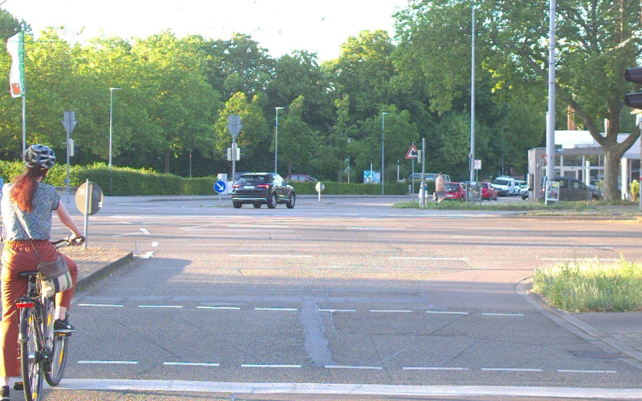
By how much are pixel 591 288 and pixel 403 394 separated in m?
7.90

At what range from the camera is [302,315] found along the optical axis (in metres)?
15.4

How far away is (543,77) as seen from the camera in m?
74.1

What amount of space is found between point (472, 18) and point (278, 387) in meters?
58.2

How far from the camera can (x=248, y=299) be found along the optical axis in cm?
1692

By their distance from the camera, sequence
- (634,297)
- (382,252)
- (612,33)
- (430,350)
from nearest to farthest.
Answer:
(430,350), (634,297), (382,252), (612,33)

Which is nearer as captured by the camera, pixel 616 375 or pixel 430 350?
pixel 616 375

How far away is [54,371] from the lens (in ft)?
31.1

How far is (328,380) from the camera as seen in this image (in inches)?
423

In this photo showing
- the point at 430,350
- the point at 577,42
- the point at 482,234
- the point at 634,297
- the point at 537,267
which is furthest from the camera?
the point at 577,42

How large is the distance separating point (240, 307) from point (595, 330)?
4.17 m

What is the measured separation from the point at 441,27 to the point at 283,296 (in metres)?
50.1

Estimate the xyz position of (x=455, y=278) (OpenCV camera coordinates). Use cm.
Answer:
(216, 124, 2144)

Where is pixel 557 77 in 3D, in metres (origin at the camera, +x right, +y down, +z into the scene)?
(12.43, -6.43, 70.27)

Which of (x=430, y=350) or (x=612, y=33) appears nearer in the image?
(x=430, y=350)

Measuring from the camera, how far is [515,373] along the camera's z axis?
11409 mm

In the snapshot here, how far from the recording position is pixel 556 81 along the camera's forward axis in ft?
233

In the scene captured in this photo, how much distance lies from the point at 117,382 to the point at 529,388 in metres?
3.22

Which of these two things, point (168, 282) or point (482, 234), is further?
point (482, 234)

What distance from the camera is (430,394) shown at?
10.1 m

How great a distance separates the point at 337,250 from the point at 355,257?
5.70 ft

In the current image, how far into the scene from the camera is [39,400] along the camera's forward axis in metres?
8.97

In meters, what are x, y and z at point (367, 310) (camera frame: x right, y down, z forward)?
(0.57, 1.33, 16.29)
